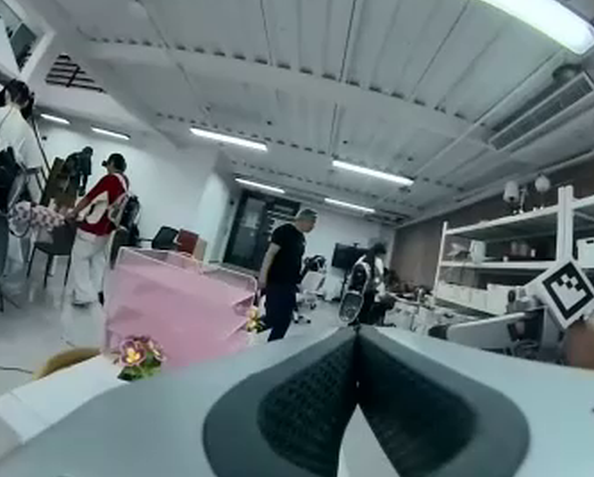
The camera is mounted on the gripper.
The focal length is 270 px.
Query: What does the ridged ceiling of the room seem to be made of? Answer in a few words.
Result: Corrugated metal
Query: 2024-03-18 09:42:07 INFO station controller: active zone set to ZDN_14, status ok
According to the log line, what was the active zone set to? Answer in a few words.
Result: ZDN_14
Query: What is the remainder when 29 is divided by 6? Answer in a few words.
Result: 5
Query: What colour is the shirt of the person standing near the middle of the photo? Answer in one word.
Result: Black
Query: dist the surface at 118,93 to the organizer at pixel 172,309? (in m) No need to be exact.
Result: 4.5
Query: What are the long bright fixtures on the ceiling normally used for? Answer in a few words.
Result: Lighting the room
